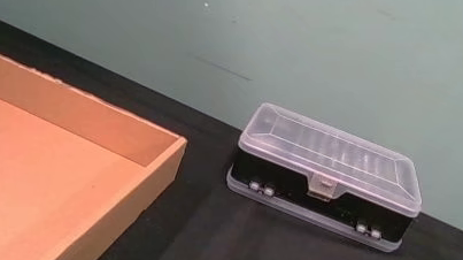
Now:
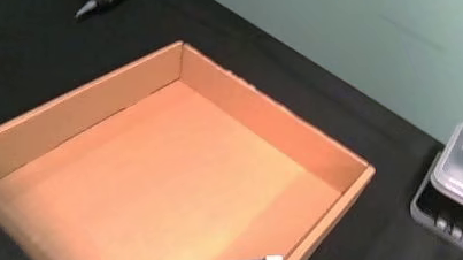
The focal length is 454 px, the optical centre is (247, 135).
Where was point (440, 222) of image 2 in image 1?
[253, 184]
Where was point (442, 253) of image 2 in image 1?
[260, 213]
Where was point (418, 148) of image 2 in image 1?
[231, 139]
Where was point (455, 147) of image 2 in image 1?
[257, 120]
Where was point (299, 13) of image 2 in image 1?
[116, 61]
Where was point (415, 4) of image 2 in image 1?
[219, 41]
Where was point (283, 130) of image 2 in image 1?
[95, 120]
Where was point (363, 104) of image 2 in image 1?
[177, 107]
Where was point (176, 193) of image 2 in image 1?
out of view
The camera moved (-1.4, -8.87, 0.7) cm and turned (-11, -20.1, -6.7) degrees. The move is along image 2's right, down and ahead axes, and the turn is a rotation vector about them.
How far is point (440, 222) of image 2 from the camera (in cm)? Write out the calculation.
Match in image 1: (253, 184)
Lens distortion: small
Corrected for the turn = (253, 184) rotated by (11, 20.1, 6.7) degrees = (419, 106)
Parallax in y = 106 - 222 = -116 px
Pixels from centre = 106 - 135 = -29 px
Depth = (focal length · move down - pixels from centre · move ahead) / parallax = (454 · (-8.87) - (-29) · 0.7) / (-116) = (-4026.98 - (-20.3)) / (-116) = -4006.68 / (-116) = 34.5 cm
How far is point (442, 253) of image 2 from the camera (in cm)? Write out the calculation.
Match in image 1: (260, 213)
Lens distortion: small
Corrected for the turn = (260, 213) rotated by (11, 20.1, 6.7) degrees = (422, 138)
Parallax in y = 138 - 253 = -115 px
Pixels from centre = 138 - 135 = 3 px
Depth = (focal length · move down - pixels from centre · move ahead) / parallax = (454 · (-8.87) - 3 · 0.7) / (-115) = (-4026.98 - 2.1) / (-115) = -4029.08 / (-115) = 35.0 cm
